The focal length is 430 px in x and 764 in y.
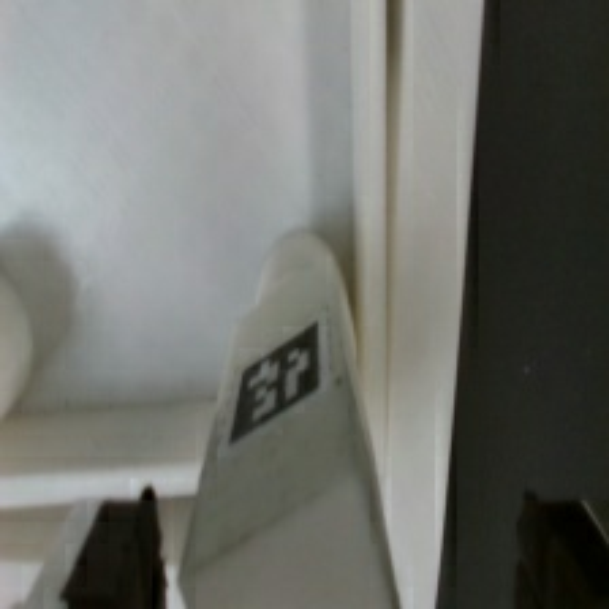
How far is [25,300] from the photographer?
157 mm

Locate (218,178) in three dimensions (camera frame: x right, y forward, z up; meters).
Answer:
(-0.032, 0.150, 0.024)

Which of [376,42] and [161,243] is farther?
[161,243]

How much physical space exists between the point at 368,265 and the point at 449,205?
0.084 ft

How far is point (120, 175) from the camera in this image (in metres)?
0.15

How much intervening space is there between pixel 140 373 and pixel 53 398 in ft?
0.11

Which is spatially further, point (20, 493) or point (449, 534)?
point (449, 534)

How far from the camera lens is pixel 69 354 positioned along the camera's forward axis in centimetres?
16.1

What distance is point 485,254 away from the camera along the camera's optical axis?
0.519 feet

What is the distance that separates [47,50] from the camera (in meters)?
0.14

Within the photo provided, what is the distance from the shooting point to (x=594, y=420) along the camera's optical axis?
17.2cm

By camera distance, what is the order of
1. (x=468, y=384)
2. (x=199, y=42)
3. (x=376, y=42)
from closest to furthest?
1. (x=376, y=42)
2. (x=199, y=42)
3. (x=468, y=384)

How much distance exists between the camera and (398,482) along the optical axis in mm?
144

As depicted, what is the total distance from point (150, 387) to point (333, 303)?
0.09m

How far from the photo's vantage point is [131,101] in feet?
0.48

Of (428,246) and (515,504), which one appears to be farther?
(515,504)

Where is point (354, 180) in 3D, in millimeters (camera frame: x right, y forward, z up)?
(16, 151, 24)

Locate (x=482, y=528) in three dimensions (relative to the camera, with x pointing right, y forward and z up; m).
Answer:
(0.073, 0.181, -0.054)

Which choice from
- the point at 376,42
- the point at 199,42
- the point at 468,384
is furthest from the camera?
the point at 468,384

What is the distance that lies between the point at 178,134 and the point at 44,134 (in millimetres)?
45

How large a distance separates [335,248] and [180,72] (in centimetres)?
6.3

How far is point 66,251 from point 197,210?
4.8 centimetres

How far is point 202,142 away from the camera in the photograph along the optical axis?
148 millimetres
